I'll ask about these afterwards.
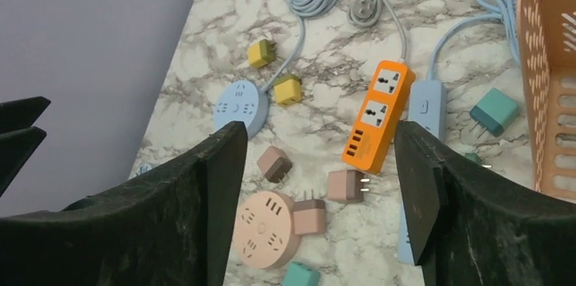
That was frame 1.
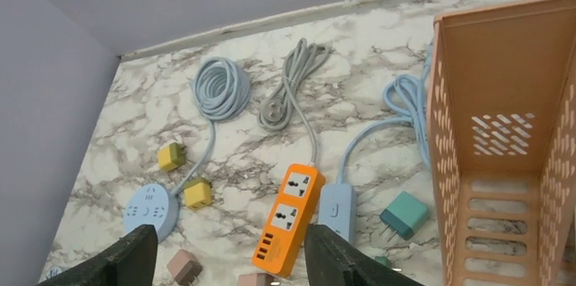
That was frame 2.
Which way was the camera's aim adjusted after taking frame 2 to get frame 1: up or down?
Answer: Down
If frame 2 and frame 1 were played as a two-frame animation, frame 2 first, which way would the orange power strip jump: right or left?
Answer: Right
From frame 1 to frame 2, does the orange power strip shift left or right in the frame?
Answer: Left
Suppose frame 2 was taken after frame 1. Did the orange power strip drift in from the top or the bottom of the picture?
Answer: The top
